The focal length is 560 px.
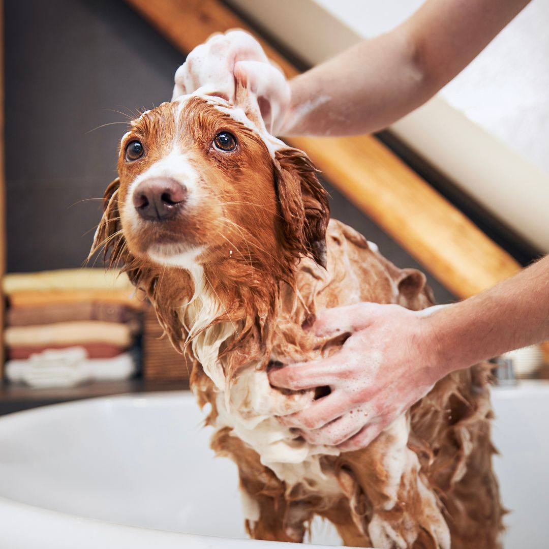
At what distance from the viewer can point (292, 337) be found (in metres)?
0.59

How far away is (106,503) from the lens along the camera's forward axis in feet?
3.52

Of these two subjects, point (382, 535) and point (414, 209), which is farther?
point (414, 209)

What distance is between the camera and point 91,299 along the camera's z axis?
1.81 m

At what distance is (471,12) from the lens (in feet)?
2.34

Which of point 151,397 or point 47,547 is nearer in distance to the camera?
point 47,547

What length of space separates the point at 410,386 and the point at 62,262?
1479 mm

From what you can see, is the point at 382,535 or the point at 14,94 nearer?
the point at 382,535

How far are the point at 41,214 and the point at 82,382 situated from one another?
1.72ft

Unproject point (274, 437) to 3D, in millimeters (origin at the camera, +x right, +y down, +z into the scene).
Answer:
(0, 173, 593)

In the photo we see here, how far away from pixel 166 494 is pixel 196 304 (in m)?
0.78

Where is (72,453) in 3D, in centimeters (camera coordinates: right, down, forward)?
(-39, 35, 110)

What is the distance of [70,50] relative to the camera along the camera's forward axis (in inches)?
41.4

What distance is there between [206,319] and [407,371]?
21 centimetres

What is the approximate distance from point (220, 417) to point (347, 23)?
667 millimetres

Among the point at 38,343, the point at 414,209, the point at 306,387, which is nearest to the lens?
the point at 306,387

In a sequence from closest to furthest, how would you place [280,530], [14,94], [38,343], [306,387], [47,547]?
1. [47,547]
2. [306,387]
3. [280,530]
4. [14,94]
5. [38,343]

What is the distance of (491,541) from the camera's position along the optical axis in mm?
768

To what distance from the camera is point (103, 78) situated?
99cm

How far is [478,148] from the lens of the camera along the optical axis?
77 cm

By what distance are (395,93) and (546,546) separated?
2.30 feet

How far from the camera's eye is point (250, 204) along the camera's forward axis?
1.69 ft

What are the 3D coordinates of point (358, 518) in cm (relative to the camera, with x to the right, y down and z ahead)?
(9, 27, 62)
